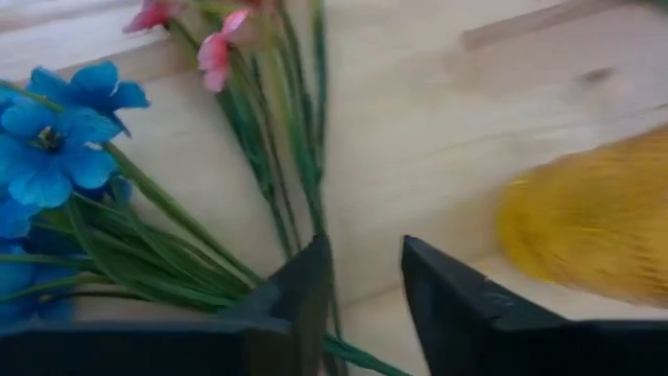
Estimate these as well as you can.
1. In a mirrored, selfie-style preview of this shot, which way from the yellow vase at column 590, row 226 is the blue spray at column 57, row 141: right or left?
Right
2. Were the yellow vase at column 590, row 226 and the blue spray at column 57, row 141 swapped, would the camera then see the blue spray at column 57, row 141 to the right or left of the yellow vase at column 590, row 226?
Right
